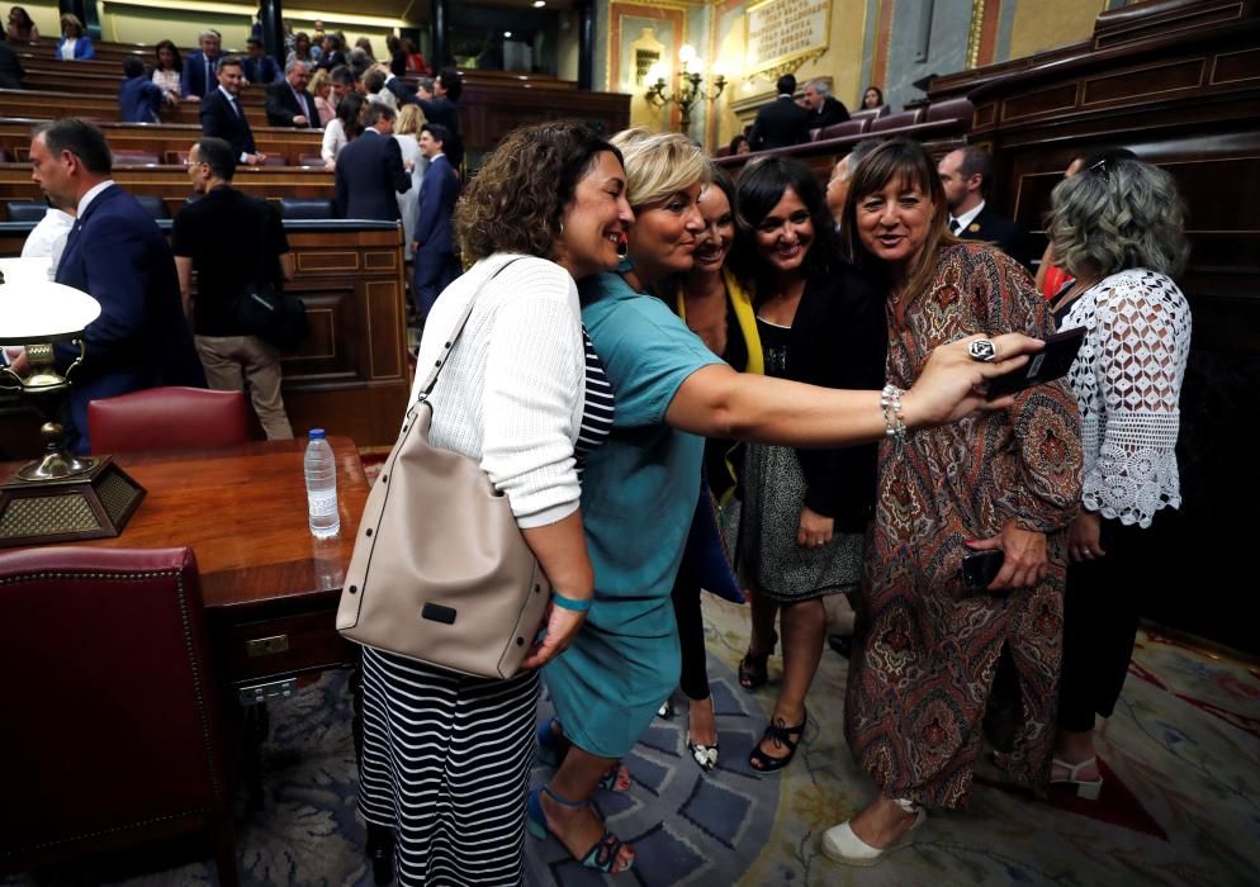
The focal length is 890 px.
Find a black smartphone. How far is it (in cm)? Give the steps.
Pixel: (1041, 364)
Endpoints: (990, 397), (1084, 336)
Apparent size = √((1084 - 990)² + (397 - 336)²) = 112 px
Real size ≈ 15.0 cm
Distance from the camera = focal length · real size / apparent size = 890 · 15.0 / 112 = 119.2 cm
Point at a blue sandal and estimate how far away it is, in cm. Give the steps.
Pixel: (597, 849)
Endpoints: (526, 802), (630, 868)
Apparent size = √((630 - 526)² + (868 - 802)²) = 123 px
Real size ≈ 24.3 cm
Distance from the camera = focal length · real size / apparent size = 890 · 24.3 / 123 = 175.8 cm
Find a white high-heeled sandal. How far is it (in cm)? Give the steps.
Pixel: (862, 850)
Endpoints: (823, 854), (927, 816)
Apparent size = √((927 - 823)² + (854 - 816)²) = 111 px
Real size ≈ 22.0 cm
Distance from the camera = focal length · real size / apparent size = 890 · 22.0 / 111 = 176.4 cm
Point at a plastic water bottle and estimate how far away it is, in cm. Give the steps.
Pixel: (321, 487)
Endpoints: (317, 428), (325, 537)
Apparent size = √((325 - 317)² + (537 - 428)²) = 109 px
Real size ≈ 20.1 cm
Distance from the camera = focal length · real size / apparent size = 890 · 20.1 / 109 = 164.1 cm
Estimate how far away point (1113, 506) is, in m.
1.738
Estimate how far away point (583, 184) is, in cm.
123.8
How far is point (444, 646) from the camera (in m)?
1.135
